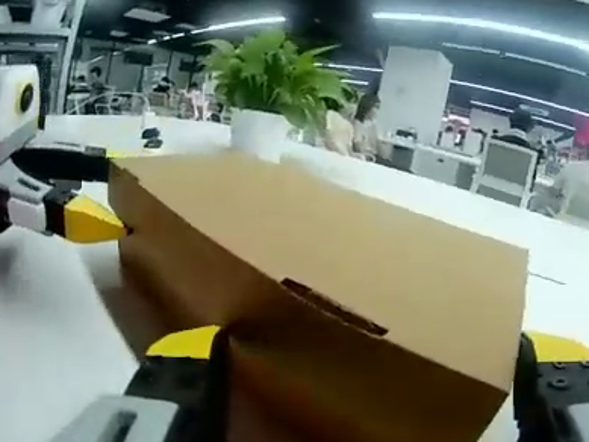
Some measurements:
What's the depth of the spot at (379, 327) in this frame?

8.8 cm

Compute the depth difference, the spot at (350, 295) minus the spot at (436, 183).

-89.8 cm

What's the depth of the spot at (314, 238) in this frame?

14.6 cm

